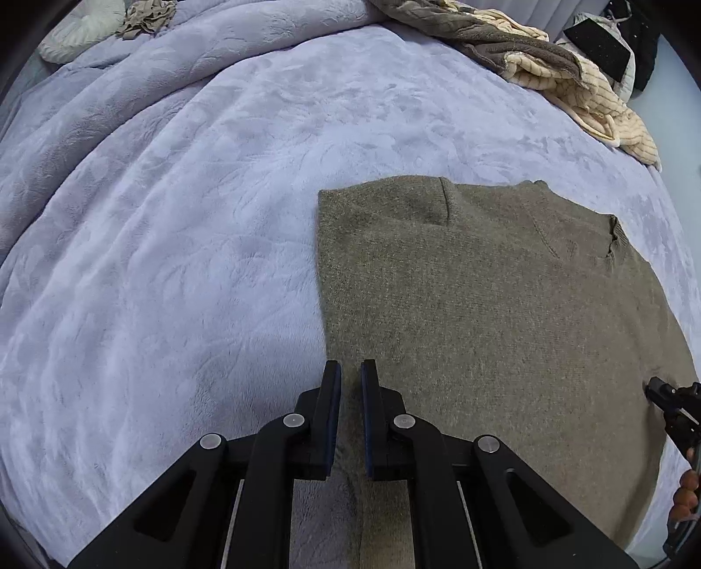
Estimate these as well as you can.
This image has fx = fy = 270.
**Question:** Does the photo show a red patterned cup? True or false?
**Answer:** false

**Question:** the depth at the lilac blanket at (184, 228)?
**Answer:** 145 millimetres

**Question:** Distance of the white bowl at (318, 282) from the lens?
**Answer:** I can't find the white bowl in this picture.

